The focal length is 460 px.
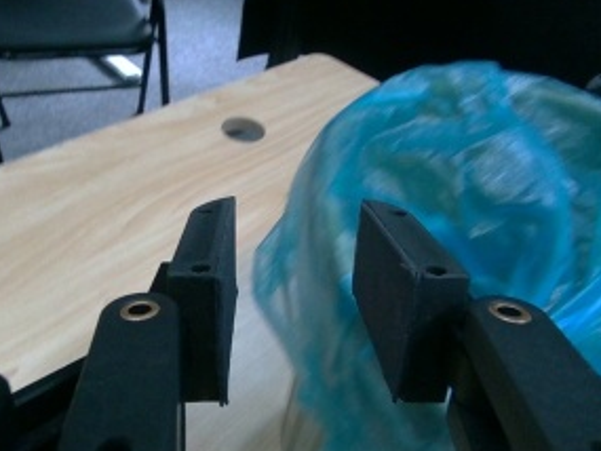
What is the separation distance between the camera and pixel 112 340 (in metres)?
0.061

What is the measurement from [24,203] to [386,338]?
383mm

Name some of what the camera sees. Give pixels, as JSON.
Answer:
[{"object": "bag", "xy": [524, 182]}]

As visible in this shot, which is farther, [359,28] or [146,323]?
[359,28]

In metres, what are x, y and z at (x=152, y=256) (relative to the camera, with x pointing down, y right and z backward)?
(0.025, -0.121, -0.364)

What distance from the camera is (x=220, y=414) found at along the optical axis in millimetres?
288

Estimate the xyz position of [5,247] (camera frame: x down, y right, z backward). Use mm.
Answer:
(18, -232, -337)

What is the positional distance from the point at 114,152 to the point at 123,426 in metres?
0.440

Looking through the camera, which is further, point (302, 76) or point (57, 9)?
point (57, 9)

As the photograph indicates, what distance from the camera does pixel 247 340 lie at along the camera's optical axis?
0.329 metres

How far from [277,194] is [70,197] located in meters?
0.191

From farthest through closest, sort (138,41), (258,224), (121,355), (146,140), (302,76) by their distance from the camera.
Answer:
(138,41)
(302,76)
(146,140)
(258,224)
(121,355)

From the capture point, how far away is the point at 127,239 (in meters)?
0.370

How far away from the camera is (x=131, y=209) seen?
39.4 cm

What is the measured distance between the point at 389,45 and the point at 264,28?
1.381 feet

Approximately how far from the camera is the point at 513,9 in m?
1.210

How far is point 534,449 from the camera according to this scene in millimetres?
53

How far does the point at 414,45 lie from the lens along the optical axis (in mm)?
1433
